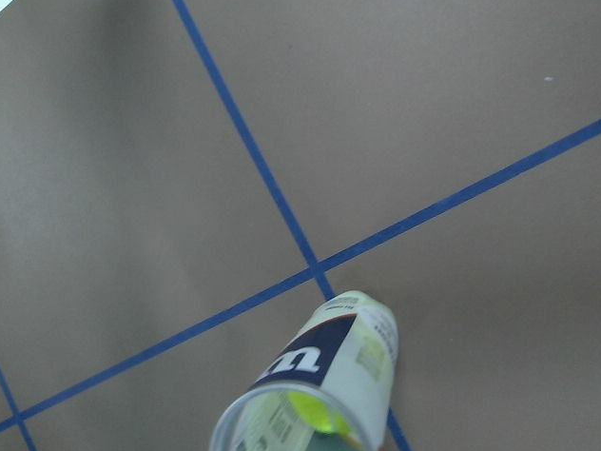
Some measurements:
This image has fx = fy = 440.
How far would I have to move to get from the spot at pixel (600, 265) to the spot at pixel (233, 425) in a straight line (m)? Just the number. 0.296
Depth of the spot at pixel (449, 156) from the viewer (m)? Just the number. 0.361
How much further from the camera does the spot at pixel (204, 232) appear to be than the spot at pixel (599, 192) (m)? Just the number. 0.093
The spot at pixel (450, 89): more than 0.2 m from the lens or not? yep
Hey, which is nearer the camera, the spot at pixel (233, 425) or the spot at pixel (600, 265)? spot at pixel (233, 425)
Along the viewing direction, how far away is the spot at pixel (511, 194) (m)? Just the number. 0.351
